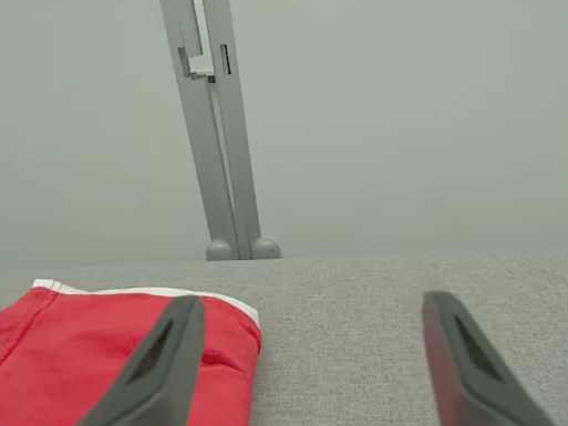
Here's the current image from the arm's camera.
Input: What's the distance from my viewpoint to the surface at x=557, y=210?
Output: 28.1 inches
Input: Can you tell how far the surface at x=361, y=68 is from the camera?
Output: 26.3 inches
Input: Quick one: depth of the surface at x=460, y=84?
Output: 26.1 inches
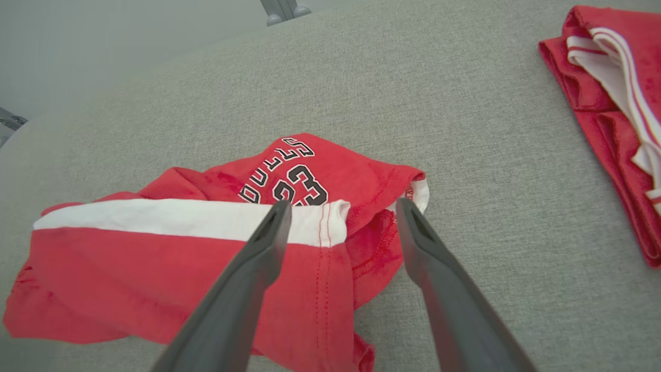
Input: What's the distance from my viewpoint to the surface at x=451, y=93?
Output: 8.2 inches
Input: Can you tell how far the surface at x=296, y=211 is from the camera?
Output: 6.2 inches
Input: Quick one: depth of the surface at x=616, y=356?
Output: 4.9 inches
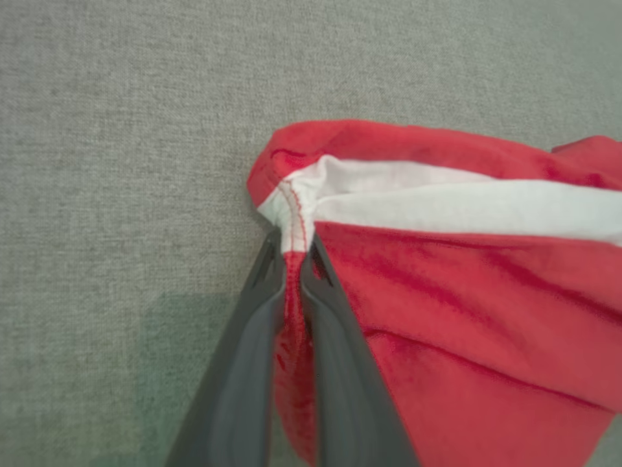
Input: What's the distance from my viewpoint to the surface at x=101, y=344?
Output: 3.3 inches
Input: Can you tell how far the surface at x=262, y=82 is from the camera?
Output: 4.8 inches
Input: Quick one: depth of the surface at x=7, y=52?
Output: 3.5 inches
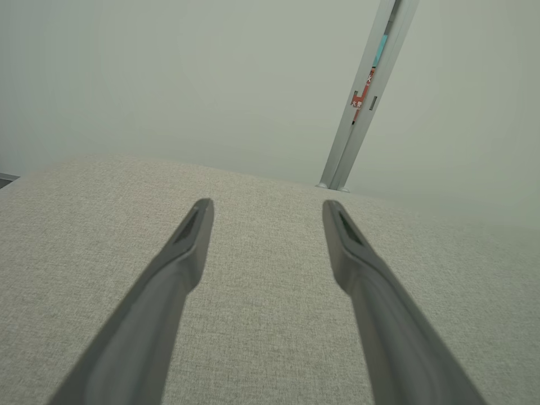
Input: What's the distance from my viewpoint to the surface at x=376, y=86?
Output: 26.1 inches
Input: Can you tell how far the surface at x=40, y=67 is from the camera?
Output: 24.6 inches
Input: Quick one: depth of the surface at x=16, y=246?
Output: 9.4 inches
